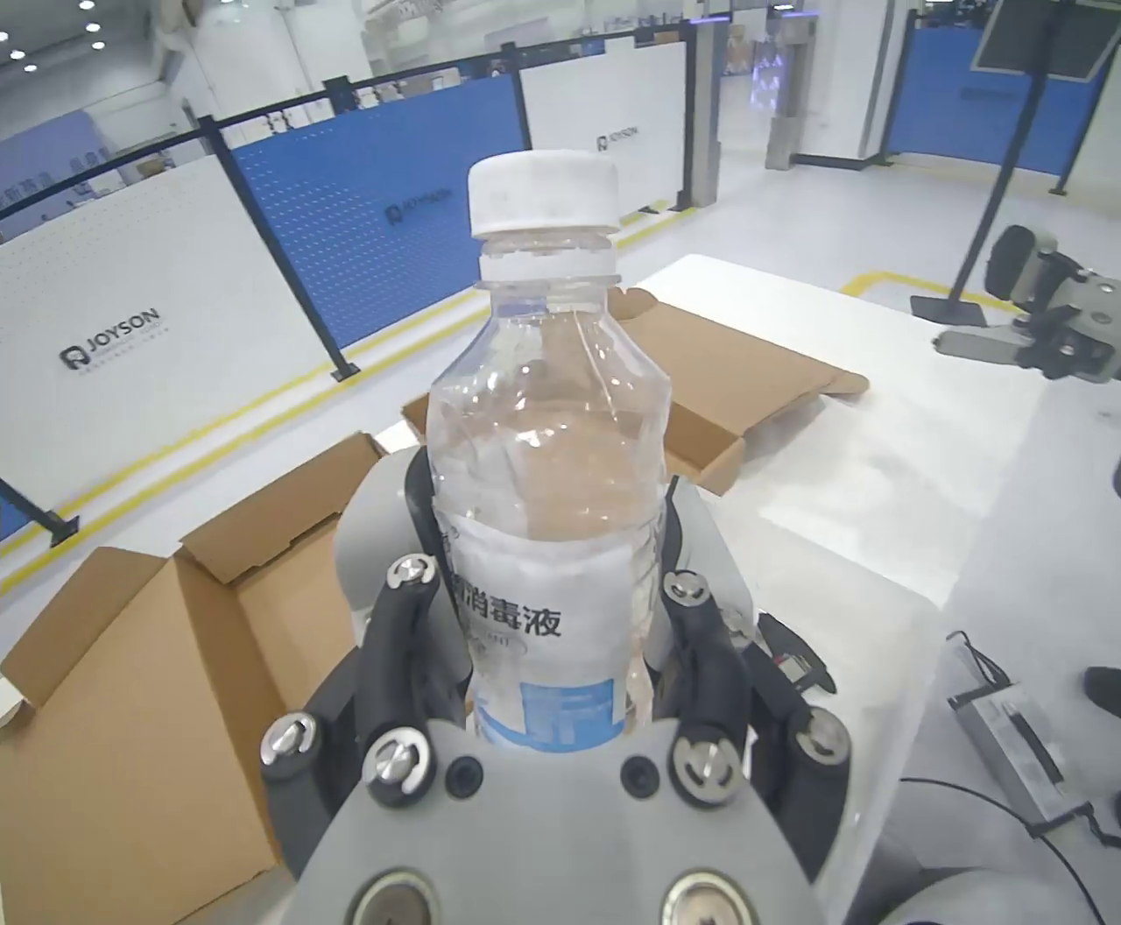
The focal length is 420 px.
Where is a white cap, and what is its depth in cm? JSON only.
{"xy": [519, 191], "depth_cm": 8.5}
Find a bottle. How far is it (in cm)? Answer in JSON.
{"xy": [546, 419], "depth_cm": 9.1}
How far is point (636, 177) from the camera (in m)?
2.879
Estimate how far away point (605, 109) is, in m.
2.460
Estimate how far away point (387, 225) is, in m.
2.116
